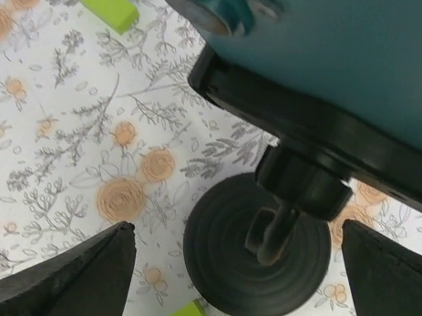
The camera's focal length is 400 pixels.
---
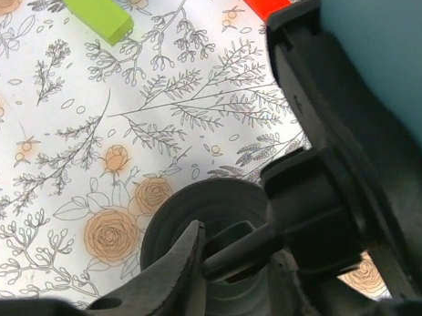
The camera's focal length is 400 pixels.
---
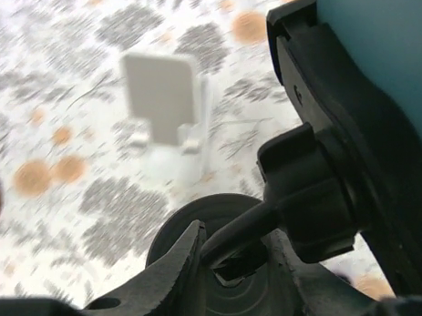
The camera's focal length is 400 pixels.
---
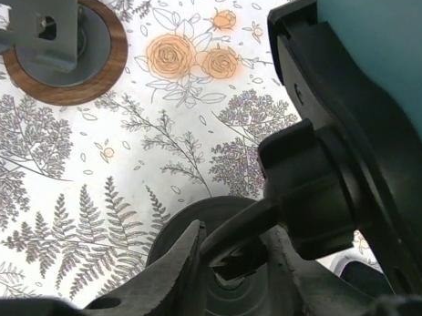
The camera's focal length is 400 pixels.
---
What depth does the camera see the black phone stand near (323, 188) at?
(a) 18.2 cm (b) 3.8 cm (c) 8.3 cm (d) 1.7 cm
c
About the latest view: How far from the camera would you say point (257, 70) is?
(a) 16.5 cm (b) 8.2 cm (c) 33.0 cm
c
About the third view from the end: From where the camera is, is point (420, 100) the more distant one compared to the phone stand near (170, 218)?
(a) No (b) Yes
a
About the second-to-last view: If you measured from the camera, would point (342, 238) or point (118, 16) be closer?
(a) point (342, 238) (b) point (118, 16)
a
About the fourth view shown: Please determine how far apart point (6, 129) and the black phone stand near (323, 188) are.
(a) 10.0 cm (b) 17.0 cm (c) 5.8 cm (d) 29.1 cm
d
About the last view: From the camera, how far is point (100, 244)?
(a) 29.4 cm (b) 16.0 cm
a
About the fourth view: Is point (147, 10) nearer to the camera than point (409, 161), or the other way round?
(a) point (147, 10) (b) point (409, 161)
b
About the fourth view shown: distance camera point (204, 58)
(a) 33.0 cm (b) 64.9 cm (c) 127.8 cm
a
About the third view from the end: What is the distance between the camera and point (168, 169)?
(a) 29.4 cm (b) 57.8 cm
a
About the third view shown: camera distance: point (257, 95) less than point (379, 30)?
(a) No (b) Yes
a
